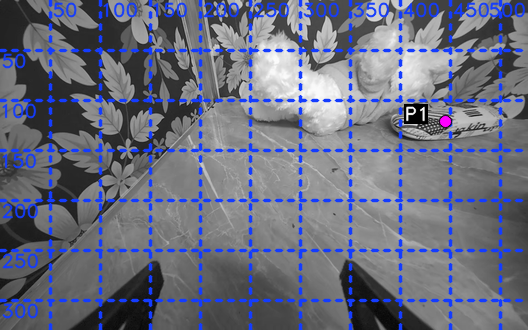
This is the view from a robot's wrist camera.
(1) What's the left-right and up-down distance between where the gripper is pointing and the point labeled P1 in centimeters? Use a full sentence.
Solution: In the plane normal to the approach direction, the tool must move to align with the point labeled P1 by 27.1 cm right and 2.2 cm up.
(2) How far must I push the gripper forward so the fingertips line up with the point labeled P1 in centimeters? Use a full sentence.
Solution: The approach-axis offset between the TCP and the point labeled P1 is 19.8 cm.
